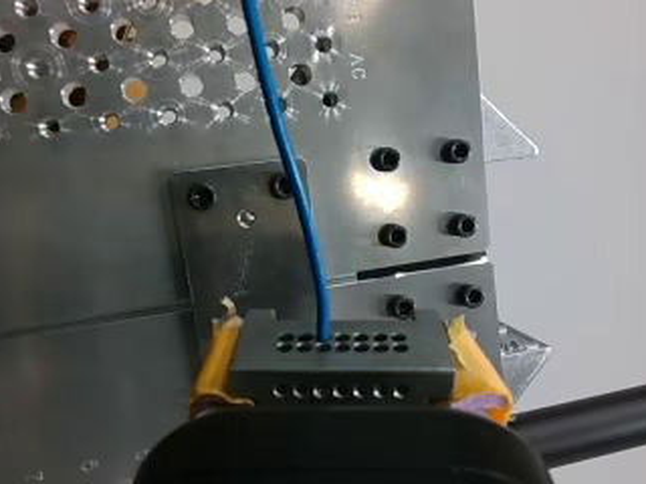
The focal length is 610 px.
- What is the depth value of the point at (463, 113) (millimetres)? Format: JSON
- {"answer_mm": 245}
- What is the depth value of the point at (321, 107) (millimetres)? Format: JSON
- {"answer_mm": 232}
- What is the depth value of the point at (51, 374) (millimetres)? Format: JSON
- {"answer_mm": 223}
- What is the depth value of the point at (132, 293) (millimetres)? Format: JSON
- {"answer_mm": 225}
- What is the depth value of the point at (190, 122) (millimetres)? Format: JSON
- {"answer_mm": 223}
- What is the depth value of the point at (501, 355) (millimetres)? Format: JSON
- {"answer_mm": 278}
